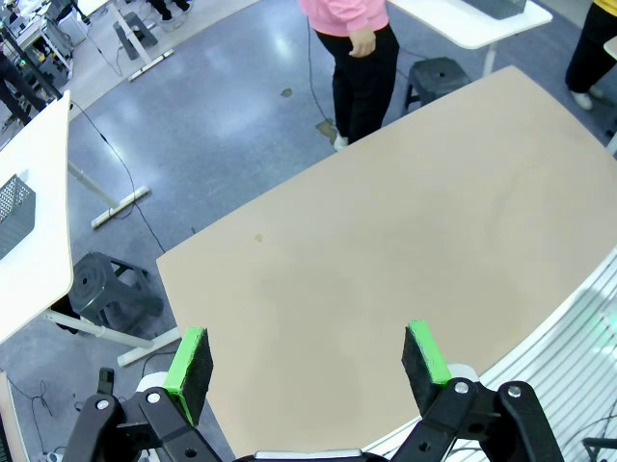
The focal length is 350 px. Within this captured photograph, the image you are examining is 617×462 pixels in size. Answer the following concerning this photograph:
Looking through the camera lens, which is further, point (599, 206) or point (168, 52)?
point (168, 52)

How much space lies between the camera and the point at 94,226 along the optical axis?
6.870 ft

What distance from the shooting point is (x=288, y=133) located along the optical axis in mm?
2087

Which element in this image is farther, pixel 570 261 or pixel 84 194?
pixel 84 194

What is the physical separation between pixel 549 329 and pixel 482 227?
26.7 cm

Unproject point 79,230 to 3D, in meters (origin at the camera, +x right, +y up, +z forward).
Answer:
(-1.635, 0.049, 2.138)

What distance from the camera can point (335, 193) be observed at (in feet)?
2.628

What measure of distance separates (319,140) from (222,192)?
65.0cm

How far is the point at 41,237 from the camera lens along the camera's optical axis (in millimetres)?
971

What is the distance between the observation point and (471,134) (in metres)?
0.800

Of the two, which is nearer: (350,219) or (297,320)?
(297,320)

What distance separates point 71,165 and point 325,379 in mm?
1813

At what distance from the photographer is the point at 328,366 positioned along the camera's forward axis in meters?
0.644

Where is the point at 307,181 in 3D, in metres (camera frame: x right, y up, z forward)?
(-0.003, 0.134, 0.830)

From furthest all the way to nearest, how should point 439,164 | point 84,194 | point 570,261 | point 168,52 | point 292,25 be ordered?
point 168,52, point 292,25, point 84,194, point 439,164, point 570,261

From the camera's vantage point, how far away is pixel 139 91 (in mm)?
2680

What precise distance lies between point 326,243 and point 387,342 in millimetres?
245

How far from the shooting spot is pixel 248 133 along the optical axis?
2.152 metres

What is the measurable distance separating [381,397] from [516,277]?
36.8cm

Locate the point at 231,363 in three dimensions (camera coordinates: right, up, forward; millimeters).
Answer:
(-157, -261, 681)

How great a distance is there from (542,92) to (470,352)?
0.794 m

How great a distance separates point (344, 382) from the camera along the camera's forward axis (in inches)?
24.60

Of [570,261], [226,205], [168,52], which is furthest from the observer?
[168,52]
